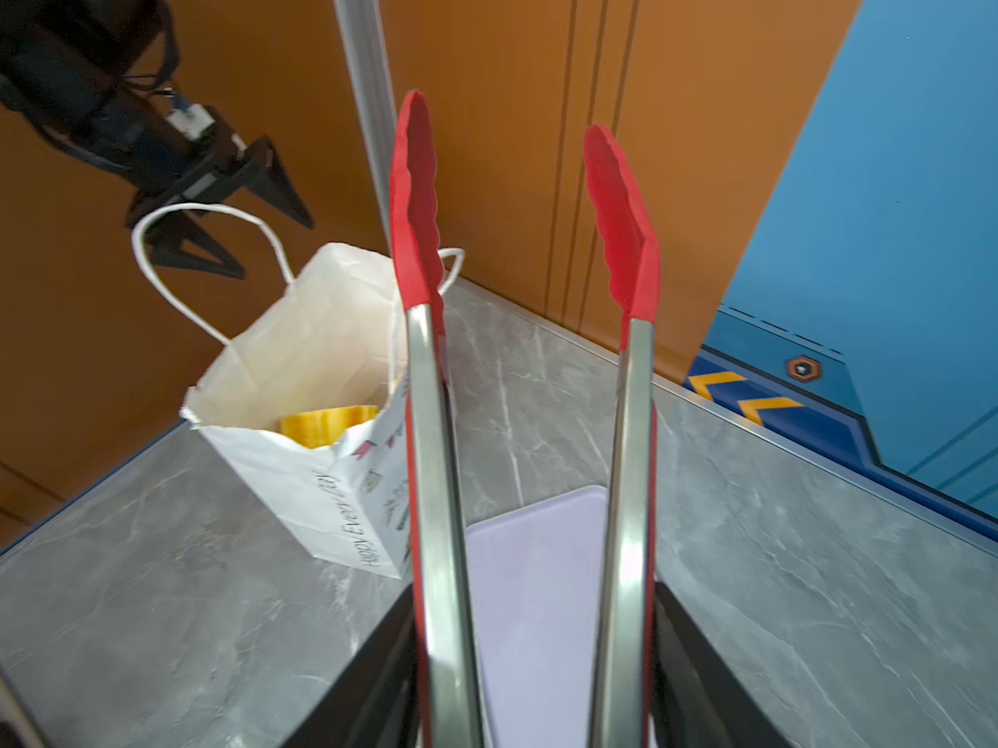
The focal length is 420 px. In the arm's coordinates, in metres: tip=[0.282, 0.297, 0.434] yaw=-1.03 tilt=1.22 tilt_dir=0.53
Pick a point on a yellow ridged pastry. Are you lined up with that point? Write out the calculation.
Yellow ridged pastry: at (315, 429)
Spot straight below the gripper: (518, 742)
Offset right in the picture: about -0.206 m
Offset up in the picture: about 0.203 m
Picture right, in the arm's axes = (cos(yaw), sin(yaw)) = (cos(-1.03), sin(-1.03)) = (0.515, -0.857)
Picture up, in the arm's axes = (-sin(yaw), cos(yaw)) = (0.857, 0.515)
Move = offset right * picture right + offset up * picture up = -0.206 * (0.515, -0.857) + 0.203 * (0.857, 0.515) = (0.068, 0.281) m
Target = tip + move = (0.282, 0.297) + (0.068, 0.281) = (0.350, 0.578) m
Distance to move = sqrt(0.068^2 + 0.281^2) = 0.289 m
Lined up (within 0.02 m)? 0.289 >= 0.02, so no
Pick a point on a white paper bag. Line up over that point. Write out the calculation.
White paper bag: at (315, 354)
Spot straight below the gripper: (518, 742)
Offset right in the picture: about -0.230 m
Offset up in the picture: about 0.282 m
Picture right, in the arm's axes = (cos(yaw), sin(yaw)) = (cos(-1.03), sin(-1.03)) = (0.515, -0.857)
Picture up, in the arm's axes = (-sin(yaw), cos(yaw)) = (0.857, 0.515)
Move = offset right * picture right + offset up * picture up = -0.230 * (0.515, -0.857) + 0.282 * (0.857, 0.515) = (0.123, 0.342) m
Target = tip + move = (0.282, 0.297) + (0.123, 0.342) = (0.405, 0.639) m
Distance to move = sqrt(0.123^2 + 0.342^2) = 0.363 m
Lined up already (within 0.02 m)? 0.363 >= 0.02, so no
